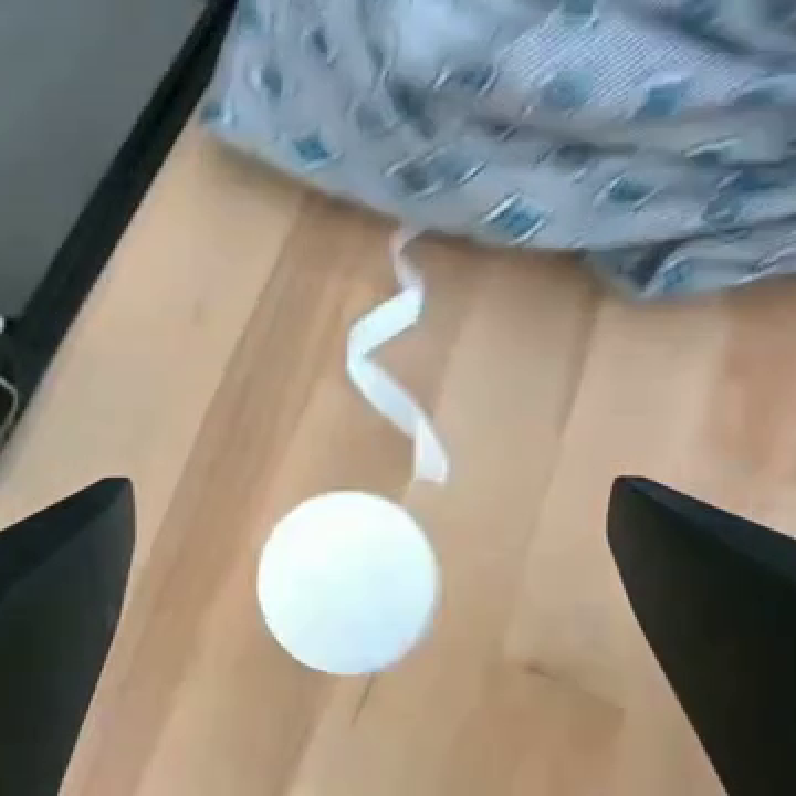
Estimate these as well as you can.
how far is the cap at (346,580) off the gripper line vertically in the hand cam
Roughly is fine. Say it as you would aloud.
=> down: six centimetres
What is the remaining forward travel for the fingers to reach the large grey patterned cloth at (618,133)? Roughly is fine. Say it as you would aloud.
=> fifteen centimetres
Should the hand be moved left or right to match up with the large grey patterned cloth at (618,133)?
=> right
